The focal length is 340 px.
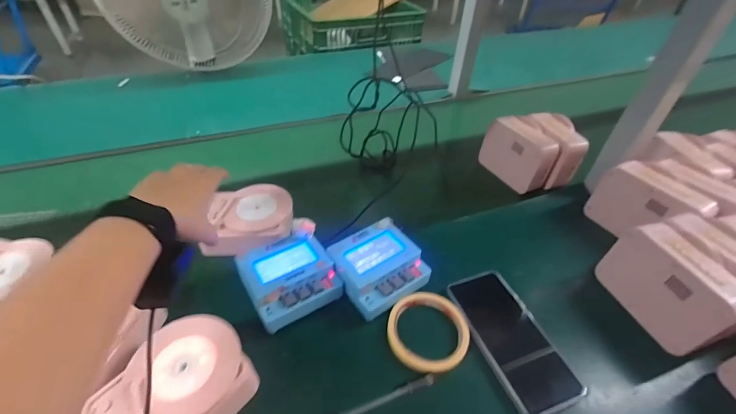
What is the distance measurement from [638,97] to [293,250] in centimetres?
54.2

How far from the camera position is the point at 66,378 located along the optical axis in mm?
185

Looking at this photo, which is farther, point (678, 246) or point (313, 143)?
point (313, 143)

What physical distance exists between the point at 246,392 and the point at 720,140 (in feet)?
2.57

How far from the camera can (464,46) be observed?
82.2 cm

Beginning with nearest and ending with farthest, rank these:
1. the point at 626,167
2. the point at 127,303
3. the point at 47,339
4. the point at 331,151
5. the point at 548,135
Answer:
the point at 47,339 → the point at 127,303 → the point at 626,167 → the point at 548,135 → the point at 331,151

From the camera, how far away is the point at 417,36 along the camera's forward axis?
138.1cm

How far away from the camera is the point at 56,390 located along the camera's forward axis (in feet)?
0.59

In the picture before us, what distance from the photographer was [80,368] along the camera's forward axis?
7.59 inches

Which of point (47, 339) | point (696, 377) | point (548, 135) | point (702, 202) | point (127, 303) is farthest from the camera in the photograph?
point (548, 135)

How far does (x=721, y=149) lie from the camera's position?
55.4 cm

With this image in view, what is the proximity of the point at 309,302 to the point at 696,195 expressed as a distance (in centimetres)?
51.9

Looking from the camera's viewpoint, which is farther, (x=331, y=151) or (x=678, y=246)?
(x=331, y=151)

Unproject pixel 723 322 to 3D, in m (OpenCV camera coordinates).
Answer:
(0.353, 0.115, 0.341)

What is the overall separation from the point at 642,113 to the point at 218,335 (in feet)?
2.07

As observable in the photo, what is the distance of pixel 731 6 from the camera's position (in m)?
0.40

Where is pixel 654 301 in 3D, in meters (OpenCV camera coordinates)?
(0.335, 0.111, 0.400)

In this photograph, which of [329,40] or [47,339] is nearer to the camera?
[47,339]

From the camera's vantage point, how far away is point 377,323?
1.324 feet

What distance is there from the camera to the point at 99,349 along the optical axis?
0.21m

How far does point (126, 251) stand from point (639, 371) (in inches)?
21.30

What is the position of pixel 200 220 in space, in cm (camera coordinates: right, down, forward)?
(-19.6, 1.6, 38.9)

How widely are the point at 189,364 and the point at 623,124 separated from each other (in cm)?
66.4
